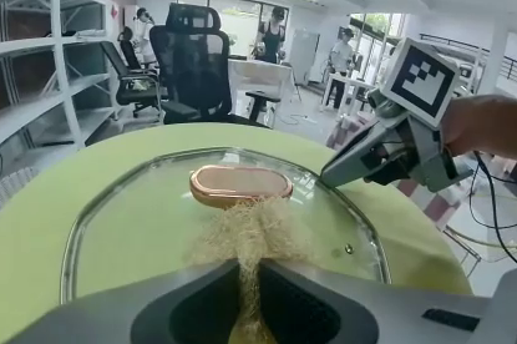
Question: Checking: how far is the knob @ (239, 185) from the scrubber @ (248, 229)?
Answer: about 3.1cm

Question: Measure longest side of the knob.
Answer: about 7.3cm

